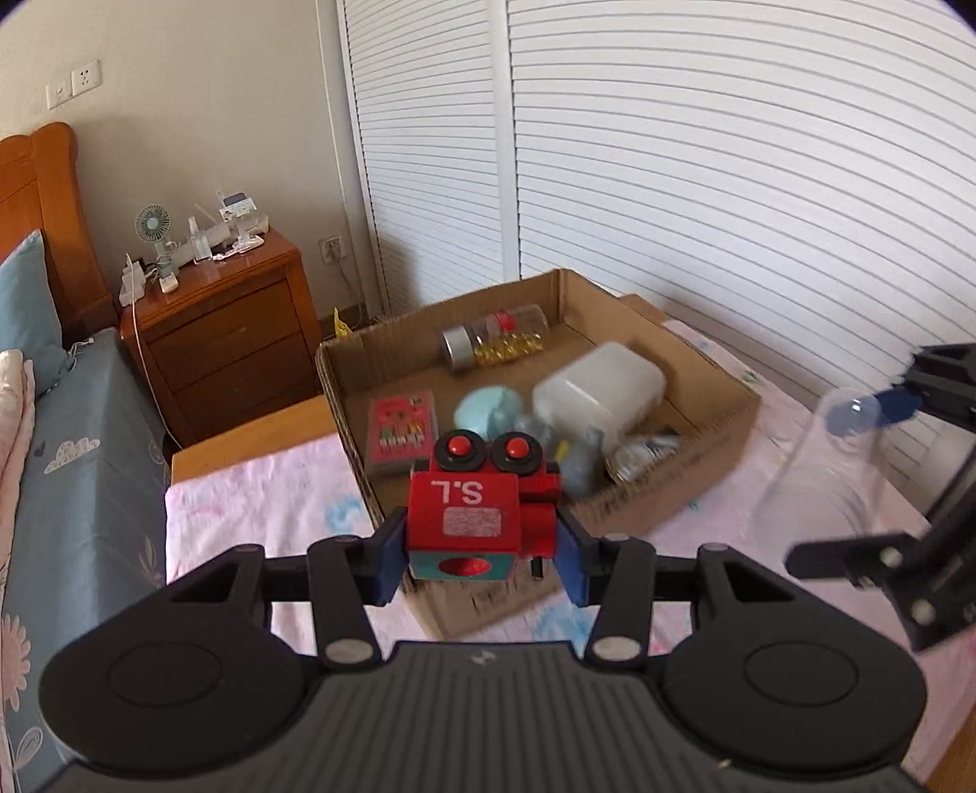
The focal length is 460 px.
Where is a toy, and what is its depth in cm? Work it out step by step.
Pixel: (482, 505)
Edges: (408, 503), (555, 508)
Size in the image = sqrt((555 - 408)^2 + (508 - 503)^2) = 147 px
Physical size: about 4.6 cm
Depth = focal length * physical size / size in the image = 460 * 4.6 / 147 = 14.4 cm
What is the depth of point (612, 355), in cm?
33.7
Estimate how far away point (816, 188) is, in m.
0.348
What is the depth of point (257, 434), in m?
0.393
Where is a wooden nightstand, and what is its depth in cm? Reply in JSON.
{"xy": [229, 345], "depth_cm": 97.4}
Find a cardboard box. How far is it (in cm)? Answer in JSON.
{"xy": [709, 409], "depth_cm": 31.5}
